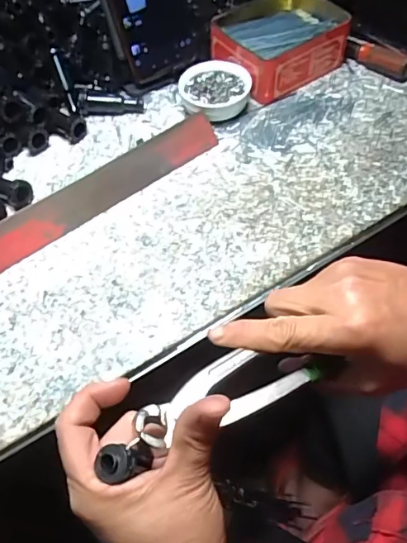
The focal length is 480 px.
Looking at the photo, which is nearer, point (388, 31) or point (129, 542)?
point (129, 542)

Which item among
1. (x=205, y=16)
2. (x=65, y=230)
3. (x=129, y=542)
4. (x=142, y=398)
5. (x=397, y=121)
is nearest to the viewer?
(x=129, y=542)

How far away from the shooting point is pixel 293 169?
467 mm

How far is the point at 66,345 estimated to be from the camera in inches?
14.19

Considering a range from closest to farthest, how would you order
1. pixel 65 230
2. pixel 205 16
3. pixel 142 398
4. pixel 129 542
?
1. pixel 129 542
2. pixel 142 398
3. pixel 65 230
4. pixel 205 16

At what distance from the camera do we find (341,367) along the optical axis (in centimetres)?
27.8

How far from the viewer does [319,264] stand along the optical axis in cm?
40.3

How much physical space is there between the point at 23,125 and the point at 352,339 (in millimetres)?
388

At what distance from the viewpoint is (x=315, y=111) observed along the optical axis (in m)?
0.517

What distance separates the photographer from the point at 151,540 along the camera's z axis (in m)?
0.213

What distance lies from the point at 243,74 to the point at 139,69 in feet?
0.362

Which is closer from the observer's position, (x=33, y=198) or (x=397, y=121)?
(x=33, y=198)

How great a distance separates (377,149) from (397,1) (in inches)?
8.35

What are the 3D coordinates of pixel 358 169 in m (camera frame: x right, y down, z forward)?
(0.145, -0.094, 0.463)

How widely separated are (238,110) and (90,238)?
8.06 inches

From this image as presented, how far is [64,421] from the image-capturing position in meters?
0.237

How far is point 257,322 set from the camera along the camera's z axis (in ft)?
0.901

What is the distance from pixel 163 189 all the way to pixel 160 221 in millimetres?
40

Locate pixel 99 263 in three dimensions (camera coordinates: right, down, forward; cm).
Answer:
(-8.9, -0.6, 40.6)

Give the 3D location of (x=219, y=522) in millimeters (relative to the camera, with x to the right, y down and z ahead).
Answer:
(8, 123, 226)

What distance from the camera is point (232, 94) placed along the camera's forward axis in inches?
20.12

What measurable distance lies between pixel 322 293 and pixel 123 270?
18.7cm

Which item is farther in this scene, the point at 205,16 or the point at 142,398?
the point at 205,16
